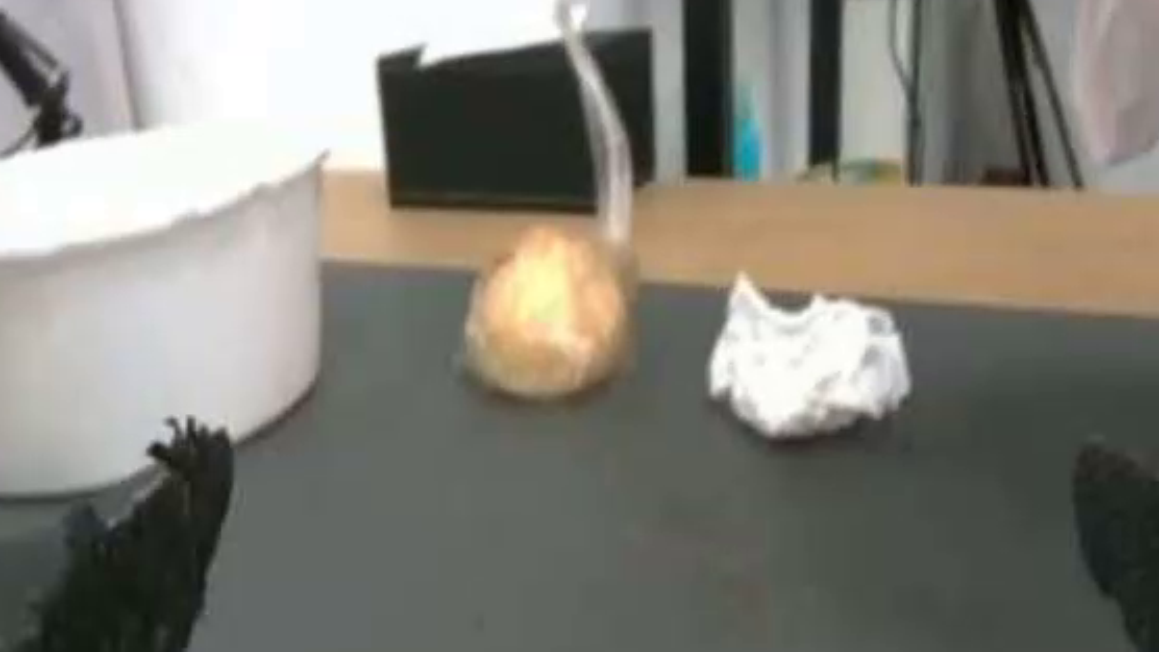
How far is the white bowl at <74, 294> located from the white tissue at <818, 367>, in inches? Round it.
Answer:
12 in
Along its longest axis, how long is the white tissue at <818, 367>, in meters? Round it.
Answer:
0.09 m
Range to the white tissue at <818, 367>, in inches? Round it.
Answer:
17 in
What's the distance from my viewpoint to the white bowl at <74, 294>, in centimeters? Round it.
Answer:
41 cm
